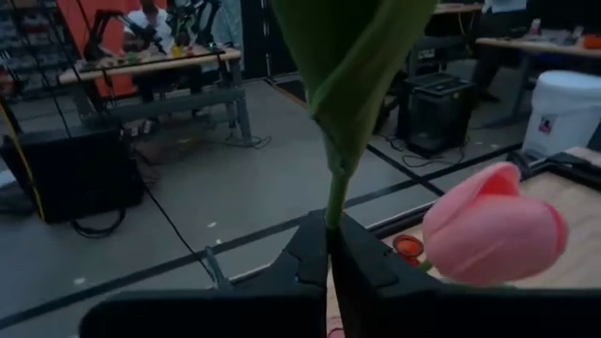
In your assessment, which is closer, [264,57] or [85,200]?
[85,200]

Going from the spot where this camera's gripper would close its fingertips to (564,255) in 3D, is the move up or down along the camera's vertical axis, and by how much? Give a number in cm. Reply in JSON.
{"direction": "down", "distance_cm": 11.5}

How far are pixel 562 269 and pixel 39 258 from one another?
7.449ft

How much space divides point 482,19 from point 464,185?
11.589 ft

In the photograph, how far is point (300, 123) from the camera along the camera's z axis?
3.181 m

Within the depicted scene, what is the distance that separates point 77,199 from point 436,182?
2.347m

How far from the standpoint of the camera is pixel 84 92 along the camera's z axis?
2059 mm

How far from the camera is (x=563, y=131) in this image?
6.523ft

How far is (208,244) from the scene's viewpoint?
1737mm

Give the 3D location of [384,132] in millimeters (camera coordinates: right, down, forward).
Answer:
(766, -364, 2842)

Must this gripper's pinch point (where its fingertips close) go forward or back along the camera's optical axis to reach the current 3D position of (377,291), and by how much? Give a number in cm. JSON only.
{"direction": "back", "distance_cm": 5.3}

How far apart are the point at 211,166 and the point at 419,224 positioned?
7.087ft

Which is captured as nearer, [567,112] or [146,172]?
[567,112]

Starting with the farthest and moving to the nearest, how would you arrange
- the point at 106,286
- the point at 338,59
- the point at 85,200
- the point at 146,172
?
the point at 146,172 → the point at 85,200 → the point at 106,286 → the point at 338,59

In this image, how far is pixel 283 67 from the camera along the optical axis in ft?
15.024

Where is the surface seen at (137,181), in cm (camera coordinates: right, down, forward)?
(-109.2, 6.5, 200.3)

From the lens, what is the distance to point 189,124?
2.942 metres

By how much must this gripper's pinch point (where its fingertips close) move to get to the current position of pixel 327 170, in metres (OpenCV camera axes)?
(0.181, -0.030, 2.247)

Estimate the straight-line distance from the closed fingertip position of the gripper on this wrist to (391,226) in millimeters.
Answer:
465

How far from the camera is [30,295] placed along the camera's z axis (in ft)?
4.859

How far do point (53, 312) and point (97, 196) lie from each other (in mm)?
729

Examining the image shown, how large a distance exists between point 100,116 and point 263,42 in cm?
280.0

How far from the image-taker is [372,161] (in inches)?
95.63

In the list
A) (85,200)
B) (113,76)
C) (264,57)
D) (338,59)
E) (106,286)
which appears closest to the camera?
(338,59)

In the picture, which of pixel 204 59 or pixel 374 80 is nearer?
pixel 374 80

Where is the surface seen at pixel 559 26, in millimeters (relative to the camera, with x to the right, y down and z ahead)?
(2110, -1193, 2477)

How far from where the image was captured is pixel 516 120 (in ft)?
9.303
